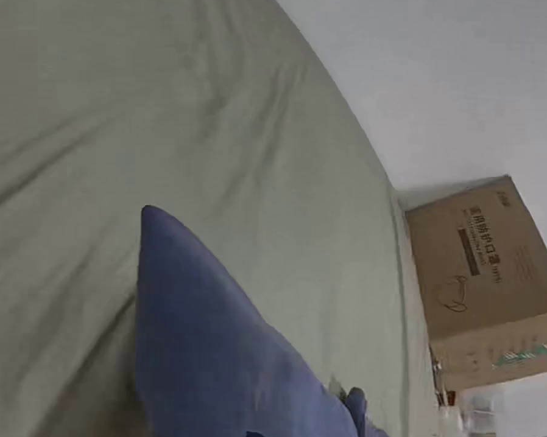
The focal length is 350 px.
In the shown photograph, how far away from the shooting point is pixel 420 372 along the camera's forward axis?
2.451 ft

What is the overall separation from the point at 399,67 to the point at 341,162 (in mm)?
616

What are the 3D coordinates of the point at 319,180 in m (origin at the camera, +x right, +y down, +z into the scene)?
(0.064, -0.053, 0.481)

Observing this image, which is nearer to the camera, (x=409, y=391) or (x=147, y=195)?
(x=147, y=195)

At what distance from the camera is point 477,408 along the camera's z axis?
4.329ft

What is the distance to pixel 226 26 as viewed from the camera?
0.430 meters

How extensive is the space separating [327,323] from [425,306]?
0.921 metres

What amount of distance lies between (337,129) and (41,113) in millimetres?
666

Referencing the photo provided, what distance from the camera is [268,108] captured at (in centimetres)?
42.2

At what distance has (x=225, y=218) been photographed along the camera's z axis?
0.816 ft

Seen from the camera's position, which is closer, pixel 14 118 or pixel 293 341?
pixel 14 118

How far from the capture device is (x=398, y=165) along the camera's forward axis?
4.274ft

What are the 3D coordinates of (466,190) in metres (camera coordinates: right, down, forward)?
(0.807, -0.151, 1.336)

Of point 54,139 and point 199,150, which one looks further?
point 199,150

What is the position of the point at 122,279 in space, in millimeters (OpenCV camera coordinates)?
(-72, 28, 153)

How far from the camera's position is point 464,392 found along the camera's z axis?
1.369 m

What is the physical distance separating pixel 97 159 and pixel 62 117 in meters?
0.030

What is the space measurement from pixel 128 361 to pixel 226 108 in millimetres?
252

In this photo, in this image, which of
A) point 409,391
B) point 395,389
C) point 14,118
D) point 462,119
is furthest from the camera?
point 462,119

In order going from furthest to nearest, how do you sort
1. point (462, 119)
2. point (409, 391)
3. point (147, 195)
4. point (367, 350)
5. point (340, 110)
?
point (462, 119), point (340, 110), point (409, 391), point (367, 350), point (147, 195)

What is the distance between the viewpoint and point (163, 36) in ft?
0.924

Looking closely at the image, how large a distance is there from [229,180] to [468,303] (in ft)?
3.464

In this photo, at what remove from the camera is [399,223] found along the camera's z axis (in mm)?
1146
